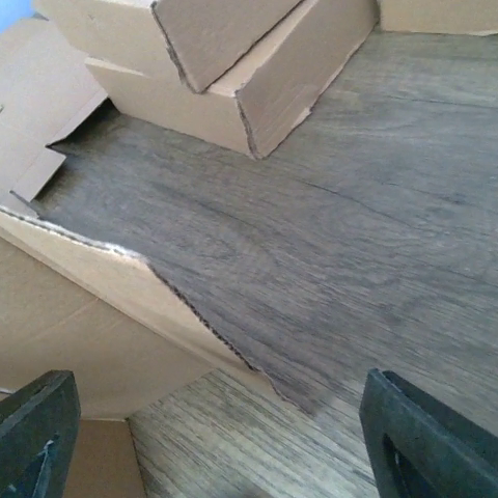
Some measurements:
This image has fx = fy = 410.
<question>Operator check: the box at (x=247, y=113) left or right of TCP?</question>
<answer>Right, judging by the image.</answer>
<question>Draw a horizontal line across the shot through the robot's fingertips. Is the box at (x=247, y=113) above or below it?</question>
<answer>In the shot, the box at (x=247, y=113) is above the robot's fingertips.</answer>
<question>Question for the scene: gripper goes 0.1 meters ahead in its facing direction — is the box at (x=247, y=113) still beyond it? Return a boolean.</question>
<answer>True</answer>
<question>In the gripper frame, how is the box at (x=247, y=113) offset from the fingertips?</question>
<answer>It's 0.018 meters right, 0.039 meters up and 0.210 meters forward.</answer>
